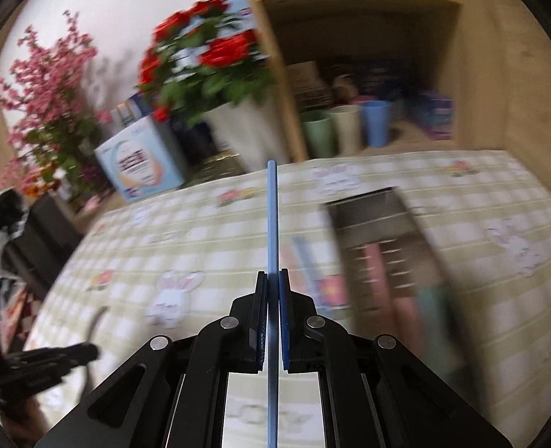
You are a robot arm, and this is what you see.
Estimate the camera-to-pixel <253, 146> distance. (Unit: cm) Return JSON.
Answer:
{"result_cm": 44.8}
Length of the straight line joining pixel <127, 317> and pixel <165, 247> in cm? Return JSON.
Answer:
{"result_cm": 14.3}
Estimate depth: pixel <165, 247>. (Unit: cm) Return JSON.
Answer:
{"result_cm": 35.7}
